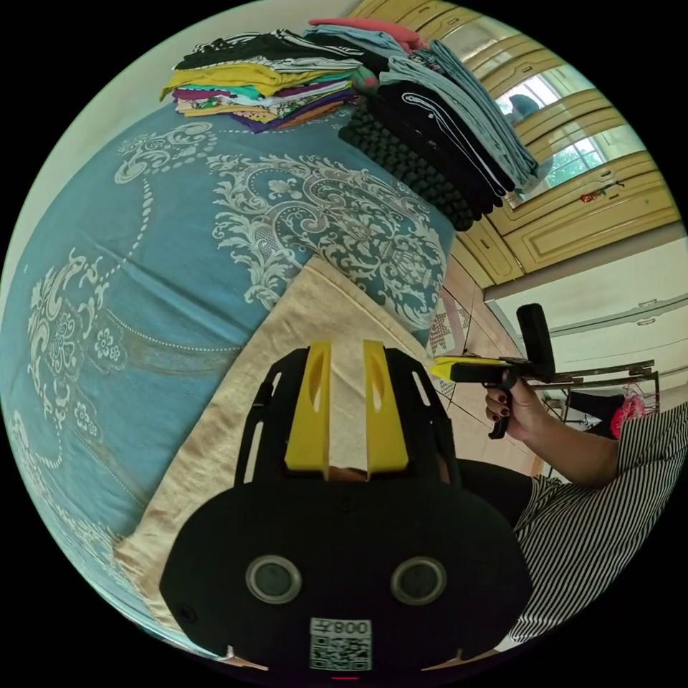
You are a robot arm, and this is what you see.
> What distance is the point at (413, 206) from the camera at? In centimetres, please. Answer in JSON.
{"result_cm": 60.3}
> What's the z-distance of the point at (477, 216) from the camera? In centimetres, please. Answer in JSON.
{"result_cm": 63.8}
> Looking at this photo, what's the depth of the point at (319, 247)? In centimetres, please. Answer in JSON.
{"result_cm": 43.2}
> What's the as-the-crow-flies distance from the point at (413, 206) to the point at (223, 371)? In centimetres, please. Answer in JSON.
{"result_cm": 78.7}
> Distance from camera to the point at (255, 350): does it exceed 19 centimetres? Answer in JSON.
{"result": true}
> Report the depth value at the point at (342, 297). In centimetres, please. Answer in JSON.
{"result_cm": 40.8}
